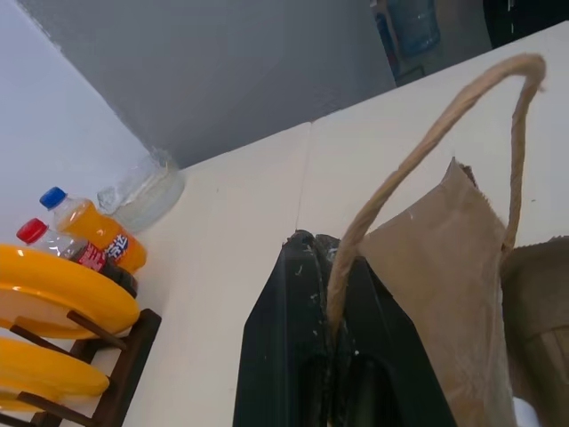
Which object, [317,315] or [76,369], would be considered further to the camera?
[76,369]

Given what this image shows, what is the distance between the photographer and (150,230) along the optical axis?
0.588 metres

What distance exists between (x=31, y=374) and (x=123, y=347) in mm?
116

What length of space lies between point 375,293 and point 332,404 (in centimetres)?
2.1

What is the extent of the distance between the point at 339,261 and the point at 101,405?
37.3cm

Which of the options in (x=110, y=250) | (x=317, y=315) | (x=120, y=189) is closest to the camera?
(x=317, y=315)

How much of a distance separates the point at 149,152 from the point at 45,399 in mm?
597

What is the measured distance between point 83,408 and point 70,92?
56.9 centimetres

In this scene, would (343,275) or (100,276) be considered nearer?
(343,275)

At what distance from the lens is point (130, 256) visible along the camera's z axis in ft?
1.639

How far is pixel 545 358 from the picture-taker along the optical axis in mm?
169

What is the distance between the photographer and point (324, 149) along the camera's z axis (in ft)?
1.640

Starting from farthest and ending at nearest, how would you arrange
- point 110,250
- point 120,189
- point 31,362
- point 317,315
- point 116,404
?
1. point 120,189
2. point 110,250
3. point 116,404
4. point 31,362
5. point 317,315

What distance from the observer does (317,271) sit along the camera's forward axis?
0.230 feet

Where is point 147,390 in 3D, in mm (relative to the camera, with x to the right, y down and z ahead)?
(-140, 177, 350)

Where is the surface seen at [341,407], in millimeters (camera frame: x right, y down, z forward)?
(10, 34, 61)

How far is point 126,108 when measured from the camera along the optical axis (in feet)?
2.395

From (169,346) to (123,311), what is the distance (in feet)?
0.206

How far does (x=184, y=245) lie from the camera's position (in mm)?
502

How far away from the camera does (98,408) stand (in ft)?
1.104

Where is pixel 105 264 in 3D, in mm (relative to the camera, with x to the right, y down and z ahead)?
(-227, 63, 436)

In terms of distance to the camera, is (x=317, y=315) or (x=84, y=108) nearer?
(x=317, y=315)

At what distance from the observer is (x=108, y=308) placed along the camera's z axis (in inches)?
13.38
